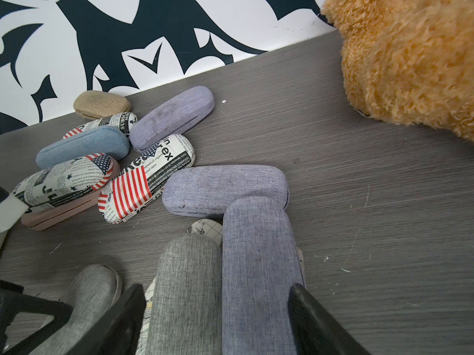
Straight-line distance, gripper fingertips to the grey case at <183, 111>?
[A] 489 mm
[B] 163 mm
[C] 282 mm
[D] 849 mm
C
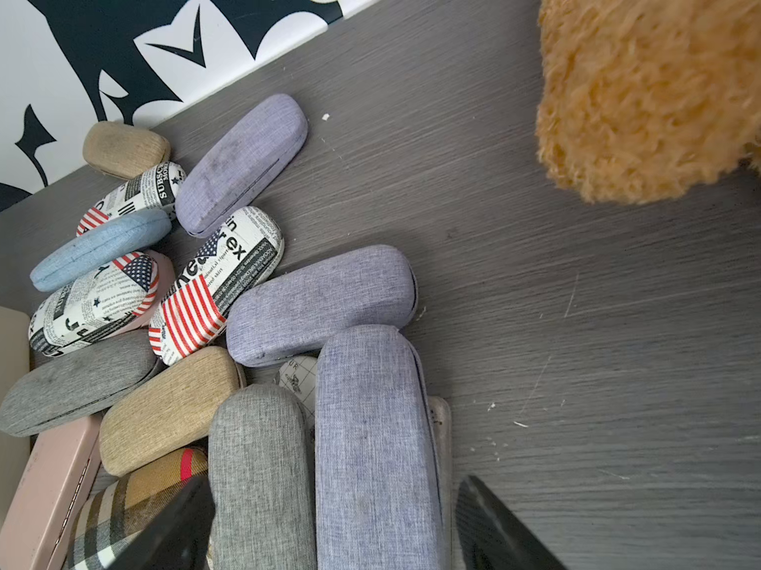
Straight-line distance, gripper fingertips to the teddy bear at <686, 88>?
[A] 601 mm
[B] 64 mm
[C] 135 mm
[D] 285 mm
C
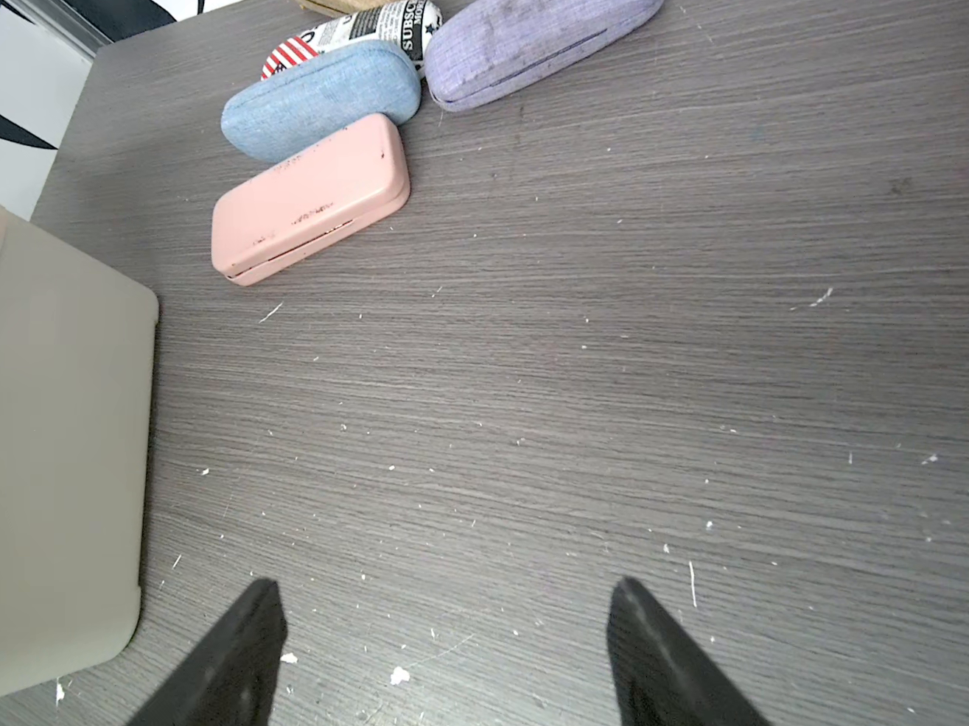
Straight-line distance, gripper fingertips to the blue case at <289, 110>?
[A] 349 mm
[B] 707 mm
A
